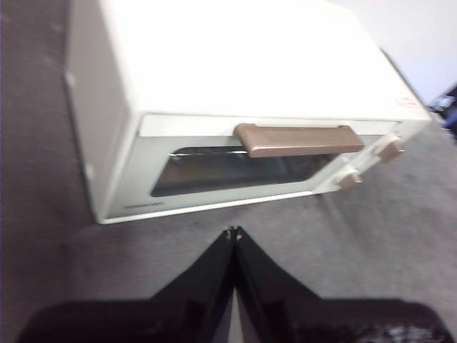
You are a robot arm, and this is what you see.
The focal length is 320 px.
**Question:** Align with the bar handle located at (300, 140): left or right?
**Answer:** Right

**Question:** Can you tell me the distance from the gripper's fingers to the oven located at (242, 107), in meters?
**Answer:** 0.142 meters

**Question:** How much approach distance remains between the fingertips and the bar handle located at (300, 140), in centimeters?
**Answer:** 15.6 centimeters

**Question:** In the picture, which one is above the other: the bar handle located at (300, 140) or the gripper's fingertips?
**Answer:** The bar handle located at (300, 140)

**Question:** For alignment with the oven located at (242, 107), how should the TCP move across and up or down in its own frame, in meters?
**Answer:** Right: 0.005 meters; up: 0.031 meters

